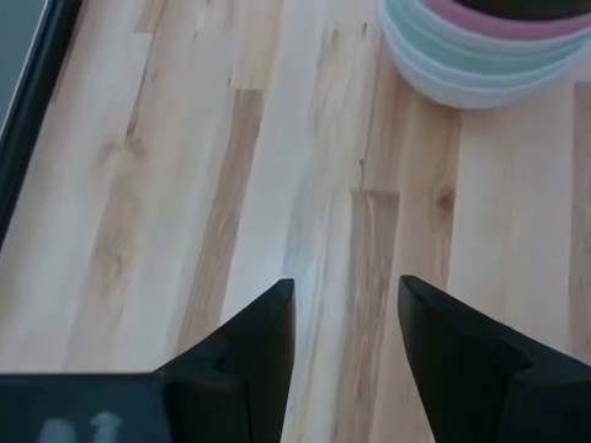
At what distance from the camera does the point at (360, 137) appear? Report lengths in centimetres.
around 34.6 cm
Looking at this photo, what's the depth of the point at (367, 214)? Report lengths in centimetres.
around 32.8 cm
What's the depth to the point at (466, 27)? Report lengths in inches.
around 8.5 in
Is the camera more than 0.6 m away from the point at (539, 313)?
no
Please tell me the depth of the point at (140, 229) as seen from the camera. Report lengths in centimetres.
around 36.1 cm
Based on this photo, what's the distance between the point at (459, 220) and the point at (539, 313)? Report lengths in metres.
around 0.089 m
